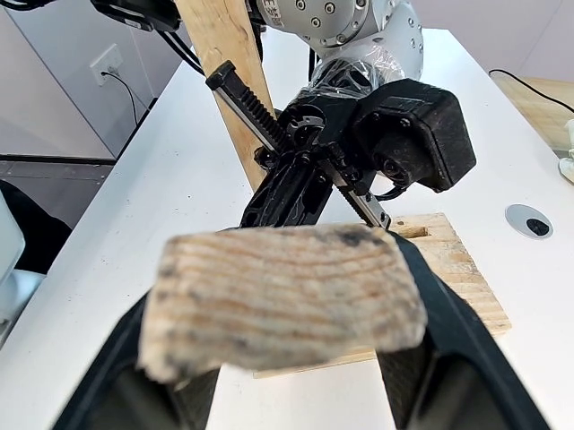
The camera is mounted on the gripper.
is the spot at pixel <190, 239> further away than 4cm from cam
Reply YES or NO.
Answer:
YES
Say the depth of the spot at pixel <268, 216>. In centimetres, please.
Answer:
13cm
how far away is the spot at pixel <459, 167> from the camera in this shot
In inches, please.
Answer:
5in
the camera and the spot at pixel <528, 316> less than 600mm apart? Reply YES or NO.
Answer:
YES
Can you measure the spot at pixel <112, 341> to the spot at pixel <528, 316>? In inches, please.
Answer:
14in
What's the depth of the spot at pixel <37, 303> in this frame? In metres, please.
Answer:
0.27m
